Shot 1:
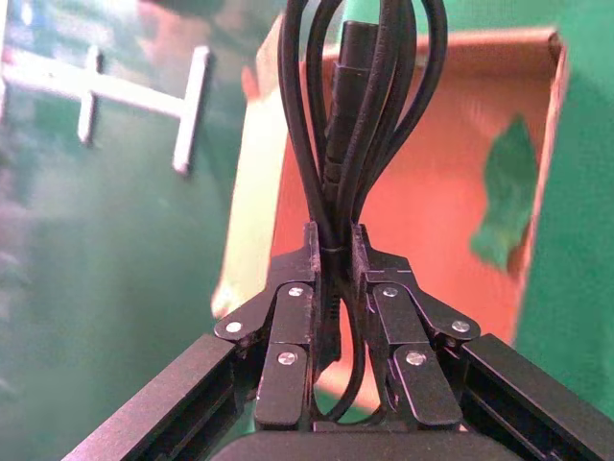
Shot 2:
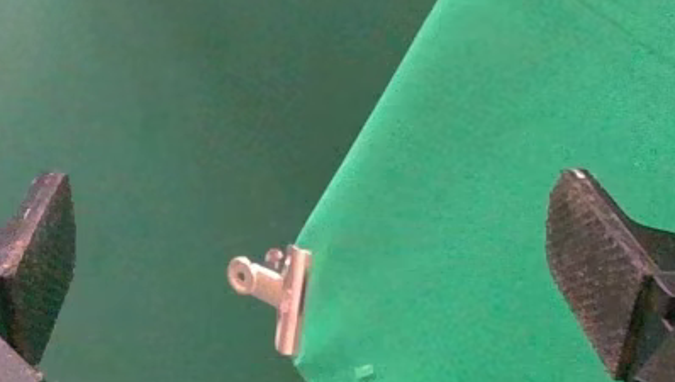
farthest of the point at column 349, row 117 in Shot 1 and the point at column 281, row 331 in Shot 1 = point at column 349, row 117 in Shot 1
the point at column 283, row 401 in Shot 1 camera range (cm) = 8.2
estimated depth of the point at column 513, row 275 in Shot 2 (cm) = 37.8
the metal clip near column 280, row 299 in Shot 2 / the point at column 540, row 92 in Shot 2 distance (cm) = 23.1
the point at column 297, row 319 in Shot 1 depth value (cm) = 10.8
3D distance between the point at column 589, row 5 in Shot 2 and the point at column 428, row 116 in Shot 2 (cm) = 10.0
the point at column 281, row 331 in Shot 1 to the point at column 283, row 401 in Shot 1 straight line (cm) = 2.2
